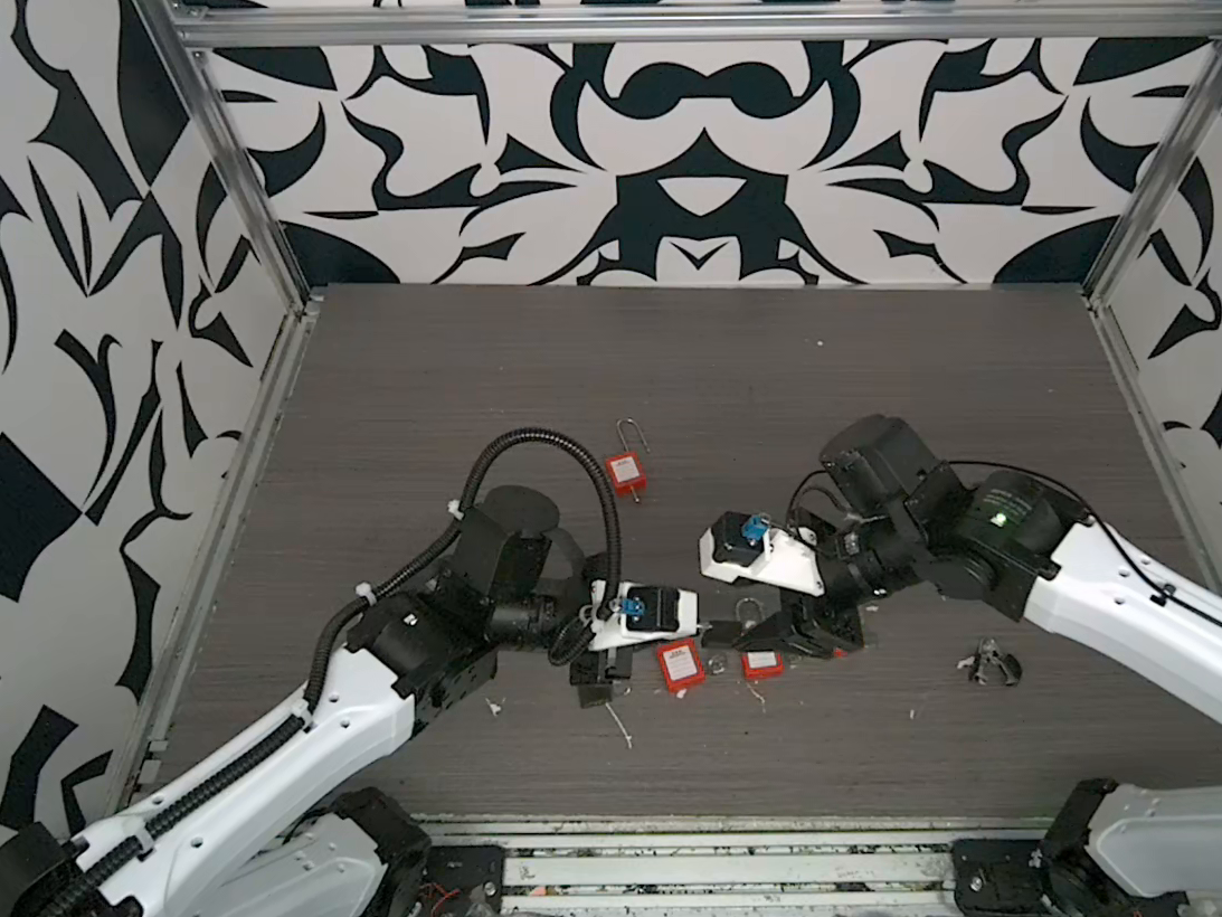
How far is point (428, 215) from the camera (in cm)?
118.2
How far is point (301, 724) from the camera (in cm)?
49.9
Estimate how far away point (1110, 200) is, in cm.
117.7
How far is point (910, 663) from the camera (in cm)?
89.3
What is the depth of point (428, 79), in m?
1.033
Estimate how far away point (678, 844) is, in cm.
78.5
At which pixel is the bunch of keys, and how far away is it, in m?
(987, 656), 0.885 m
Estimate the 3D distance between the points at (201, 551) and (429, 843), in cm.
53.2
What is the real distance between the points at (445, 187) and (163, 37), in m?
0.352
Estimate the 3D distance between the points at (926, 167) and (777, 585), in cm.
73.4
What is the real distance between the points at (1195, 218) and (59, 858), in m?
1.258
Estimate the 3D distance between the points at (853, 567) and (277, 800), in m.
0.396
